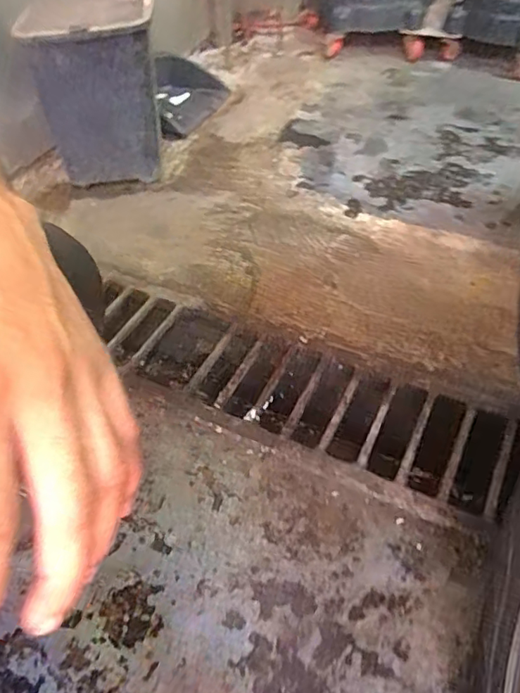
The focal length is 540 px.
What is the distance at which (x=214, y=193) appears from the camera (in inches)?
42.42

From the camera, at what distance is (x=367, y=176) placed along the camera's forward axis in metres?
1.118

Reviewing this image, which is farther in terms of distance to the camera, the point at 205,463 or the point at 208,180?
the point at 208,180

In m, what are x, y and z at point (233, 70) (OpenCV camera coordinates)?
(-0.076, -0.737, 1.452)

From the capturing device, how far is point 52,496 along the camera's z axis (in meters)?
0.174

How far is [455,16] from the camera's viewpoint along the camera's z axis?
1382 mm

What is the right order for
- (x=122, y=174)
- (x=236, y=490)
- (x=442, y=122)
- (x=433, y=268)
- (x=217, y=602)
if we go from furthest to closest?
1. (x=442, y=122)
2. (x=122, y=174)
3. (x=433, y=268)
4. (x=236, y=490)
5. (x=217, y=602)

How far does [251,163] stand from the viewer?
45.04 inches

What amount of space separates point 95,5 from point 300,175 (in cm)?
51.0

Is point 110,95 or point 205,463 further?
point 110,95

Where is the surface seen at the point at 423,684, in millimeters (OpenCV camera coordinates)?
(151, 319, 532)

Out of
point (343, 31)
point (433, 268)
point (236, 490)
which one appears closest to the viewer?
point (236, 490)

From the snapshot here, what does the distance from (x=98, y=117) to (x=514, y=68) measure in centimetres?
102.9

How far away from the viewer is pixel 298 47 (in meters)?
1.514

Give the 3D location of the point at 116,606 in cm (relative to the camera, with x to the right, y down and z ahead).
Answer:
(-15.5, 27.8, 56.9)

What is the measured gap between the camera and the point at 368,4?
1.404 meters

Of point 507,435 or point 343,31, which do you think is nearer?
point 507,435

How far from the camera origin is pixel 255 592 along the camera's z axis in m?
0.584

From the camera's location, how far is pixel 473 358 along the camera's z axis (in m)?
0.806

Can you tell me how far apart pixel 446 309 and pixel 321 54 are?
94.2cm

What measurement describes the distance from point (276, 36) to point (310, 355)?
1146 millimetres

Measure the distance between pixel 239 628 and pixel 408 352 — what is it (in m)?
0.442

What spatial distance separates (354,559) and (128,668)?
0.859ft
